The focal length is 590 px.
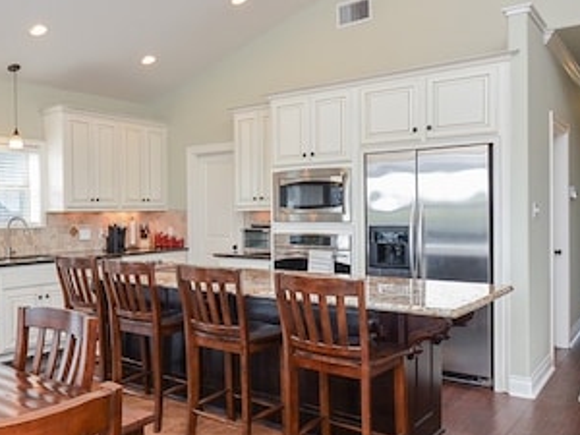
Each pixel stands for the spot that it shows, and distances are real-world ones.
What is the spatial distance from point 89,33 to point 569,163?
4718 mm

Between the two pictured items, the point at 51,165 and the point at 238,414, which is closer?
the point at 238,414

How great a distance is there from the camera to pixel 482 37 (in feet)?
18.4

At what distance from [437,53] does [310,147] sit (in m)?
1.43

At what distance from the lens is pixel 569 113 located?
250 inches

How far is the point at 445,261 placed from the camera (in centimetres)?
484

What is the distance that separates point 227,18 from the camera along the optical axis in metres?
5.92

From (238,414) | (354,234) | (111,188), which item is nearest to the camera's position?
(238,414)

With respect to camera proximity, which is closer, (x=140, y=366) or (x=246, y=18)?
(x=140, y=366)

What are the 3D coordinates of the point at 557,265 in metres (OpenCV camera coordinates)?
(2.46, 0.48, 6.30)

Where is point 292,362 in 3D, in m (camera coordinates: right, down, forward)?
(0.00, 0.72, 2.93)

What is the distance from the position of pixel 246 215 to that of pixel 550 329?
123 inches

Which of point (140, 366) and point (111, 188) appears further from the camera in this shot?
point (111, 188)

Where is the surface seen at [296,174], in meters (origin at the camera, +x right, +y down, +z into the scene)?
(0.02, -0.38, 5.58)

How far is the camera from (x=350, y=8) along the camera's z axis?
6157mm

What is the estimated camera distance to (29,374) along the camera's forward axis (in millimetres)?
1947

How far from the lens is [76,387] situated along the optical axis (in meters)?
1.76

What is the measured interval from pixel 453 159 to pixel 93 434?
13.6ft

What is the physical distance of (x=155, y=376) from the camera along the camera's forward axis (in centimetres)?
330

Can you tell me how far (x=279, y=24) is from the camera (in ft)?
21.3

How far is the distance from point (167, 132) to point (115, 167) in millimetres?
1054

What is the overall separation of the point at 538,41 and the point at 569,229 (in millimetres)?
2222

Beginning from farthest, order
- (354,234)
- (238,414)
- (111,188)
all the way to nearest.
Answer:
1. (111,188)
2. (354,234)
3. (238,414)
